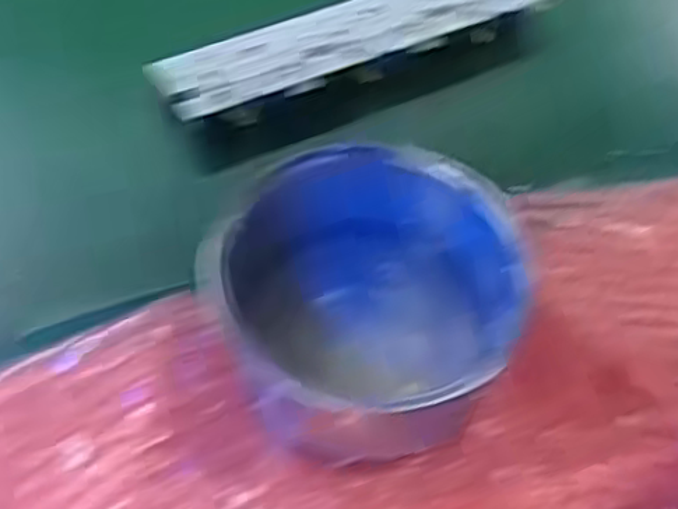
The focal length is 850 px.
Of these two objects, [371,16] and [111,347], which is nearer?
[111,347]

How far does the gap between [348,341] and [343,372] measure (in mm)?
13

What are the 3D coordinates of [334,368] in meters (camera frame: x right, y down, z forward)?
(-0.002, 0.049, 0.368)

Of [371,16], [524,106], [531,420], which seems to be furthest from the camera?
[524,106]

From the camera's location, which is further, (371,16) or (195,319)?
(371,16)

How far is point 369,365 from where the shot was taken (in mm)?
366

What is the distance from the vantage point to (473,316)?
353 mm

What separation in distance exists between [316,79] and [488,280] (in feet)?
0.597

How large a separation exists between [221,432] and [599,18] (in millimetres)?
364

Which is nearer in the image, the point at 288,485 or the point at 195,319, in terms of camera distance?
the point at 288,485

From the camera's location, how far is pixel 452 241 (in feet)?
1.167

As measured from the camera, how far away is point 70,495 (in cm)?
32.7

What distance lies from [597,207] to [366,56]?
0.153m

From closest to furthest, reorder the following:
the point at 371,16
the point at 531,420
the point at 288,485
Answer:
the point at 288,485 < the point at 531,420 < the point at 371,16

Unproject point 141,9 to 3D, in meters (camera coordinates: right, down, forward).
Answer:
(-0.137, -0.171, 0.591)

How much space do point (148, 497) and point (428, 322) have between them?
13.3cm

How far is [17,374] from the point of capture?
0.359m

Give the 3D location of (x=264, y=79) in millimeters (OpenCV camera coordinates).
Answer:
(-41, -96, 468)

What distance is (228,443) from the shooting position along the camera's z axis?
34.0 cm

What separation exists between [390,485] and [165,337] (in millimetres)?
113

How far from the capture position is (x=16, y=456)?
1.100ft

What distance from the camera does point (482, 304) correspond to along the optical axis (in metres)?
0.351

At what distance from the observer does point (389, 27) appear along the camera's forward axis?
19.69 inches
